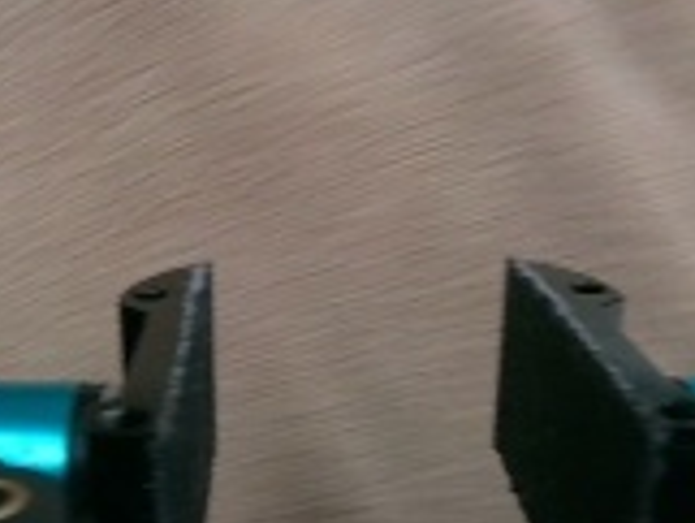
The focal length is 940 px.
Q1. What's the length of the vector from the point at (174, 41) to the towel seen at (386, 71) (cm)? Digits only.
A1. 5.3

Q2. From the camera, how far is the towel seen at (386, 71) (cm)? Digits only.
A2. 22.6

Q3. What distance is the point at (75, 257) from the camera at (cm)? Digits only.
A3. 19.6

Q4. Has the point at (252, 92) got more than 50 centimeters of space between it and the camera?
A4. No.

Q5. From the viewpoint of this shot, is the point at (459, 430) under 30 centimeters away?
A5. Yes.

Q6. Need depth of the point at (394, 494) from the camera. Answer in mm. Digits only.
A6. 170

